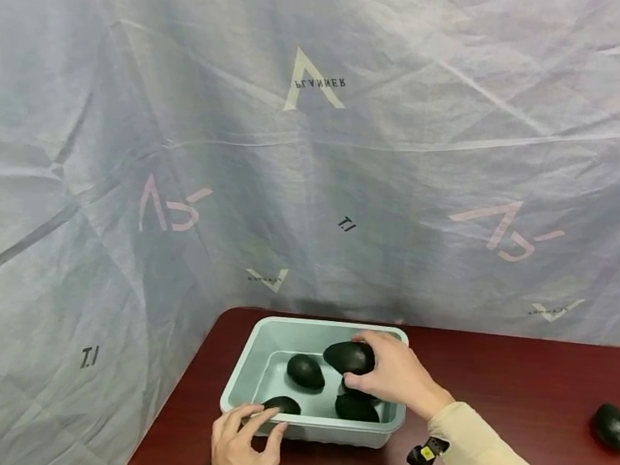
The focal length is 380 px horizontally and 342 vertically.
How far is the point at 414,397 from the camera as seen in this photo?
45.3 cm

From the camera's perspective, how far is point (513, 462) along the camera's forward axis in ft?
1.230

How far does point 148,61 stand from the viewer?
600 mm

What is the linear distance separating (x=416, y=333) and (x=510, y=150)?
0.617m

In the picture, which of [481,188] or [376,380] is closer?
[376,380]

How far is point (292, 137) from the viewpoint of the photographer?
2.083 feet

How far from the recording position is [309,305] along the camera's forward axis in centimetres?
92.2

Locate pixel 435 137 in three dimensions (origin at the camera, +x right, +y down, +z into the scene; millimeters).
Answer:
(170, -145, 514)

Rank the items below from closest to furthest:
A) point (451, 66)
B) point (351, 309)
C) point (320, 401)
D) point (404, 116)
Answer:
point (451, 66), point (404, 116), point (320, 401), point (351, 309)

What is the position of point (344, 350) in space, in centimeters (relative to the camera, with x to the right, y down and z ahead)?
(5.3, 20.2, 58.4)

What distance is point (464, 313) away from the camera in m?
0.807

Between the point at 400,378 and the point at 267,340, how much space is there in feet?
1.150

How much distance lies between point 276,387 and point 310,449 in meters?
0.146

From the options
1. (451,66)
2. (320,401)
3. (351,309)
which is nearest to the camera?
(451,66)

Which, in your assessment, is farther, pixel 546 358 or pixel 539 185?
pixel 546 358

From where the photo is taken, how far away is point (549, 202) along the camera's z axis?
54.8 cm

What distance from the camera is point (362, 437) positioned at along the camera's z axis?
627 millimetres

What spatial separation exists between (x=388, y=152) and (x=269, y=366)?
0.540 metres

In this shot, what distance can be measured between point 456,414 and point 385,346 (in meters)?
0.134

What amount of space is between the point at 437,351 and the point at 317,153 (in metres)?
0.635

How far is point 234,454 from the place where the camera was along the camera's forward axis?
51.6 centimetres

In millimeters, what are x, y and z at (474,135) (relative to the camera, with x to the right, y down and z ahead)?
(225, -148, 507)
